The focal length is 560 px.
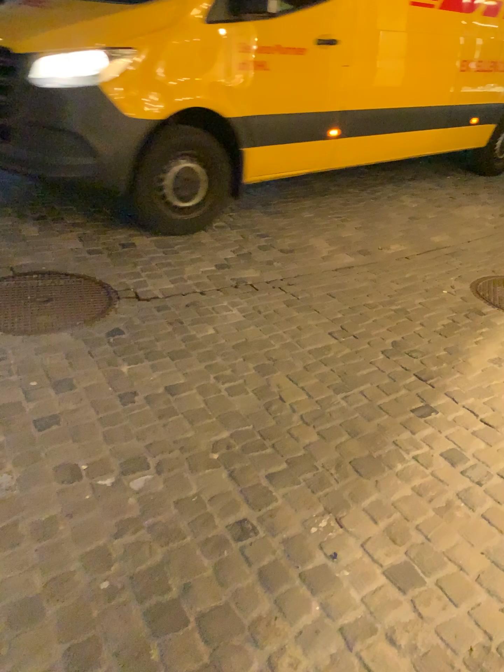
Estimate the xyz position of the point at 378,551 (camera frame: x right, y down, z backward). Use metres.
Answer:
(0.36, 0.62, -1.56)

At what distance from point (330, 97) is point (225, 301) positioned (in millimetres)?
2055

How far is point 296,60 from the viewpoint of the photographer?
12.5 feet

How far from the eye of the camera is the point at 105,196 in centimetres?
410

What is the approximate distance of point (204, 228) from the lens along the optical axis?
3947 mm

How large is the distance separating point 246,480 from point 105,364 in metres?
0.89

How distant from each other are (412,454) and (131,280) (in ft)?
6.12

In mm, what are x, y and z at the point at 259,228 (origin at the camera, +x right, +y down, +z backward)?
(65, -735, -4082)

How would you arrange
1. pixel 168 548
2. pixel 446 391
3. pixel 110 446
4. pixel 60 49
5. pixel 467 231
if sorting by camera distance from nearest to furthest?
pixel 168 548
pixel 110 446
pixel 446 391
pixel 60 49
pixel 467 231

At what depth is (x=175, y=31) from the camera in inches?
126

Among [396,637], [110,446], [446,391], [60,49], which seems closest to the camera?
[396,637]

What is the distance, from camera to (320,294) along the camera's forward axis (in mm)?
3188

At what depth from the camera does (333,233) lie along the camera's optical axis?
4152 millimetres

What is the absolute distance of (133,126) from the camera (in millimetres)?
3252

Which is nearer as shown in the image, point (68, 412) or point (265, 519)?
point (265, 519)

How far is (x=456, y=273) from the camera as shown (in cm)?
366

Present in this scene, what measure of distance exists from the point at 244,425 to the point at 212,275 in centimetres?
146

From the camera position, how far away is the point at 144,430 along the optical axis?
1970 mm

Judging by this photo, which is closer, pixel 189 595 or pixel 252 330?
pixel 189 595

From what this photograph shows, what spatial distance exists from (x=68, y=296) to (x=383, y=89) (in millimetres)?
3087

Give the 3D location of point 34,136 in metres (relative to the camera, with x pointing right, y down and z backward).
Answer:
(-1.27, -1.12, -3.26)

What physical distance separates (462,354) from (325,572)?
1.50m

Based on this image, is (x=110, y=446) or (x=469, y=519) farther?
(x=110, y=446)
